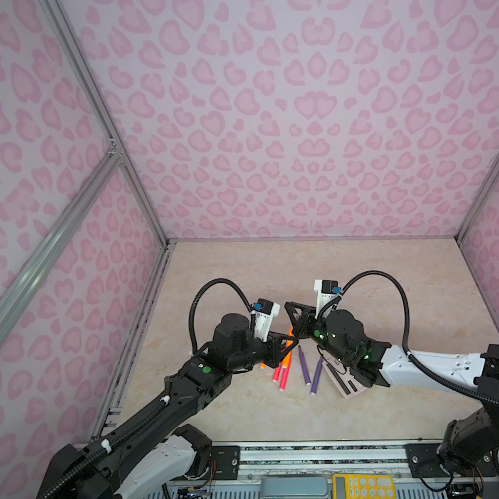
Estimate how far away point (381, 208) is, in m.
1.166
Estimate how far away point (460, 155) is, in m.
0.993
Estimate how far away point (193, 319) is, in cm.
60.2
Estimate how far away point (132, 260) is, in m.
1.073
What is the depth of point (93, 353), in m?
0.867
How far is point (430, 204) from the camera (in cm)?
115.0
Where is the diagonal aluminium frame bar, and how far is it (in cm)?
(110, 159), 89.4 cm
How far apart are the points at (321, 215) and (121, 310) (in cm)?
75.9
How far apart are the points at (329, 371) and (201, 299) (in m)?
0.438
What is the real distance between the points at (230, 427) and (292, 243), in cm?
67.4
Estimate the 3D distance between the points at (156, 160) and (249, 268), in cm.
47.1
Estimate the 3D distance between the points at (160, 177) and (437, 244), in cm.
105.1
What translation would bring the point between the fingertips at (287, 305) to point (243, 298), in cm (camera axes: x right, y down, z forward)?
-9.4, -2.6, -9.4
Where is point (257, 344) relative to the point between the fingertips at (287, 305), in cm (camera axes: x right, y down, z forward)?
-6.3, 7.6, -9.7
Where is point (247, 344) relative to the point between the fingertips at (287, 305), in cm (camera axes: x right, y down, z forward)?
-8.4, 7.2, -11.1
